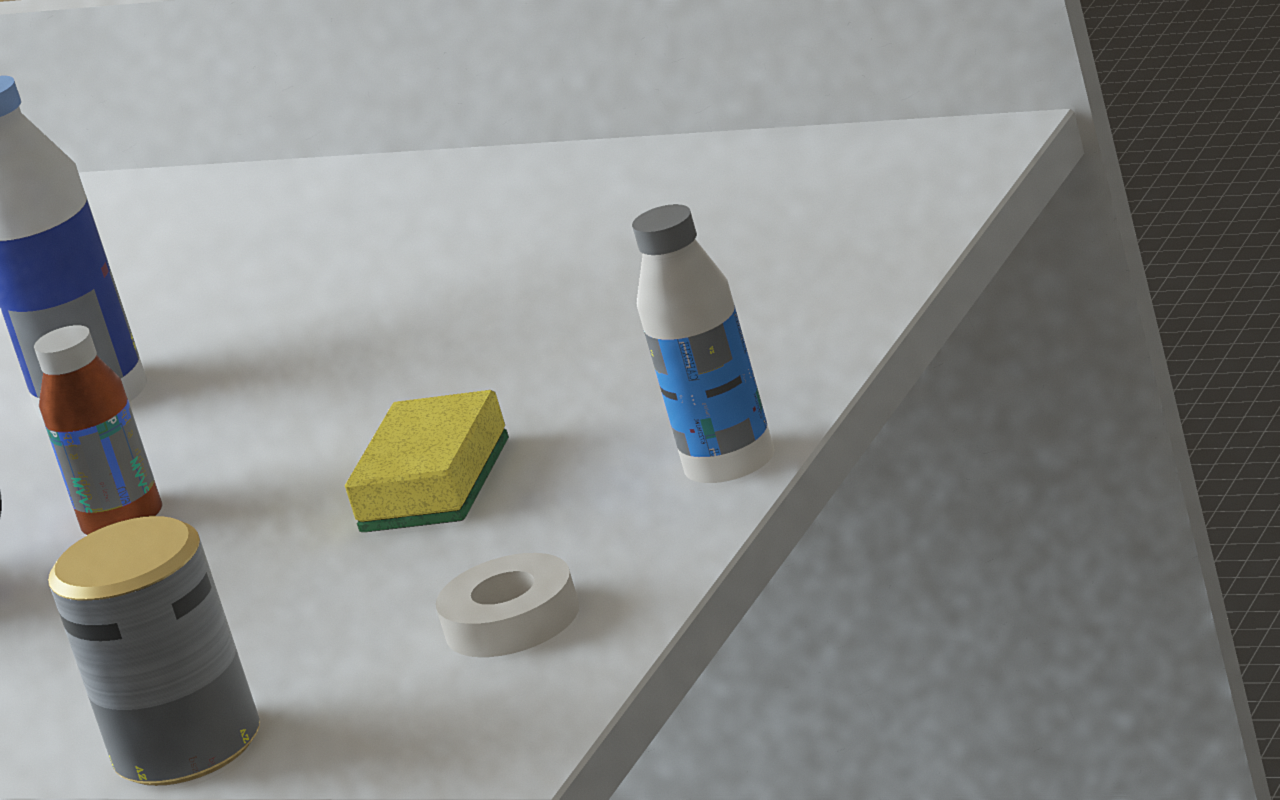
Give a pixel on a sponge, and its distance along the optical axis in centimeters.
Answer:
(427, 461), 268.5 centimeters

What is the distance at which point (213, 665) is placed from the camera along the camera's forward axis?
248.9cm

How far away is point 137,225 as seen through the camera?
124.44 inches

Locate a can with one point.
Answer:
[154, 650]

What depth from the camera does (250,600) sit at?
266.2 centimetres

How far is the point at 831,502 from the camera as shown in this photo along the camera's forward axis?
315.8 centimetres

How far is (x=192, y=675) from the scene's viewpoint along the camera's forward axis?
248.2cm

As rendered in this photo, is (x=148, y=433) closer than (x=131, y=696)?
No

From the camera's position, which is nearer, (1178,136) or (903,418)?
(903,418)

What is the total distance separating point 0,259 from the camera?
2883mm

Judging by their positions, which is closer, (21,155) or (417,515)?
(417,515)

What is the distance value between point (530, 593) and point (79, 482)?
32.9 cm

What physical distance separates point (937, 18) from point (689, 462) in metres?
0.422

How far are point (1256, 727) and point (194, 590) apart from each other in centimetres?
150.5

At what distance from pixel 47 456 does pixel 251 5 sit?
384mm

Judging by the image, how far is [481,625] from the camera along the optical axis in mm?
2531

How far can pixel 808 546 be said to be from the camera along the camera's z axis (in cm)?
318.1

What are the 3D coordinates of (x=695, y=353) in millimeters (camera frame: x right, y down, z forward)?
(28, -23, 2613)

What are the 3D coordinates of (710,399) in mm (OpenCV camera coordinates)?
(35, 0, 2624)
